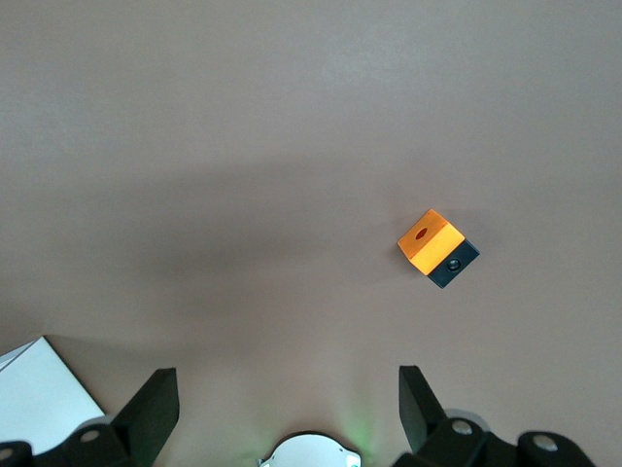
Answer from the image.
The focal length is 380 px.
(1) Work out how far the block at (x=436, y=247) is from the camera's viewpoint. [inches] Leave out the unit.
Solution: 19.2
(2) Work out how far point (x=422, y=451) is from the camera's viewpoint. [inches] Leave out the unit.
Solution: 3.7
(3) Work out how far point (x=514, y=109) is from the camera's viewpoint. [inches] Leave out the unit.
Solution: 19.9
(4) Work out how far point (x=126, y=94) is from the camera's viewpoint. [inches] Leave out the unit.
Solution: 19.3
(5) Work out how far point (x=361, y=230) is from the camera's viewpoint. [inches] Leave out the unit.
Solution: 21.9
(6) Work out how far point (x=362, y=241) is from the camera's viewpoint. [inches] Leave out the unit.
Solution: 22.1
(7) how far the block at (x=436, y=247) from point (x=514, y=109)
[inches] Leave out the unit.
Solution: 8.6
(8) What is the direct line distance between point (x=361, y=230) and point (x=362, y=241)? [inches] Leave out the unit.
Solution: 0.7
